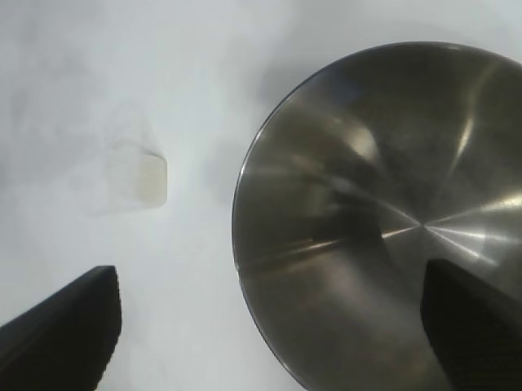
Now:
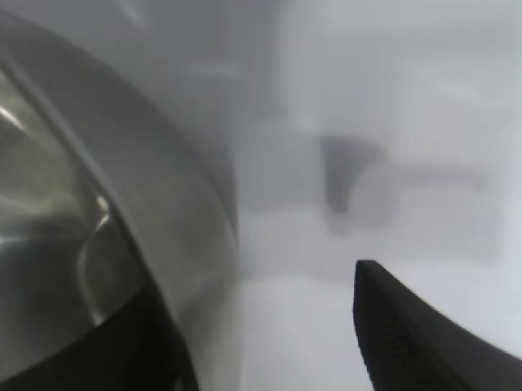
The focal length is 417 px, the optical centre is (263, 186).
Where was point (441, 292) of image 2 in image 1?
out of view
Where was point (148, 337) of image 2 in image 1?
on the gripper
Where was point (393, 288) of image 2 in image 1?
on the gripper
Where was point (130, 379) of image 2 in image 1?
on the gripper
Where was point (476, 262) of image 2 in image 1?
out of view
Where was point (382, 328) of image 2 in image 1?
on the gripper
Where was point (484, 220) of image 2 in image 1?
out of view
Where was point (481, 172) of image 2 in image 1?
out of view
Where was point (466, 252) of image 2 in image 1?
out of view
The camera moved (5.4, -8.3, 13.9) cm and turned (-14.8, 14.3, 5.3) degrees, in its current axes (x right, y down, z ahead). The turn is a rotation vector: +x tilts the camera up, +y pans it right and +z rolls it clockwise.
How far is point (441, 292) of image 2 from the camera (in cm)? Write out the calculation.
In image 1: out of view, so can't triangulate
Depth by eye ≈ 16.6 cm
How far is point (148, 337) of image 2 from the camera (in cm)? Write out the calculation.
In image 1: it moves with the camera, so can't triangulate
Depth by eye ≈ 8.5 cm
